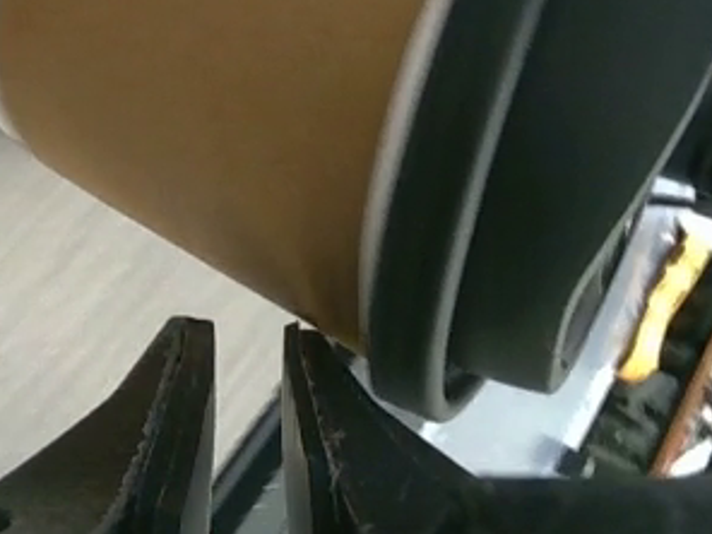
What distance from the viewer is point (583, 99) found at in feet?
0.35

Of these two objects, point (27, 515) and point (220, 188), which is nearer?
point (27, 515)

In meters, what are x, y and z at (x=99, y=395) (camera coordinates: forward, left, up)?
(0.229, 0.063, -0.032)

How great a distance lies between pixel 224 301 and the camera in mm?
266

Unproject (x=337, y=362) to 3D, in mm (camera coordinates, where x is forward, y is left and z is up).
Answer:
(121, 3, -12)

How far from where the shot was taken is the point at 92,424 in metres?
0.10

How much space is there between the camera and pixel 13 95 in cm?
14.6

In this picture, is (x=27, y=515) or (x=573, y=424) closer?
(x=27, y=515)

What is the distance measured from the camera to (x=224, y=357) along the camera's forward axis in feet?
0.91

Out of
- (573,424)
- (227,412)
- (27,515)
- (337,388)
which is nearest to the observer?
(27,515)

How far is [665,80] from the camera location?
10.6 centimetres

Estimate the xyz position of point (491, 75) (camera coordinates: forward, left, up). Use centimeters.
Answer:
(10.1, -1.4, 2.0)

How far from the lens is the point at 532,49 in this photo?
105 millimetres

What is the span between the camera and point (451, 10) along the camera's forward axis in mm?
103

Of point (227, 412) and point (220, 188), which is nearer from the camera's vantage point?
point (220, 188)

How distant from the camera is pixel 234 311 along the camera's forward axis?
0.899ft

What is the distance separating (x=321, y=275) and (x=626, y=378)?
0.95m

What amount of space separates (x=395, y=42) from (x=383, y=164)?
0.045 ft

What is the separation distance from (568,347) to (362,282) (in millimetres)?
30

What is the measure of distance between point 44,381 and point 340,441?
134 millimetres

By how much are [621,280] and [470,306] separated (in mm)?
749

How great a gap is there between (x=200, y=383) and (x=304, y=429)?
22 mm

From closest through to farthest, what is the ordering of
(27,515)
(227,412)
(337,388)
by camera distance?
(27,515) < (337,388) < (227,412)
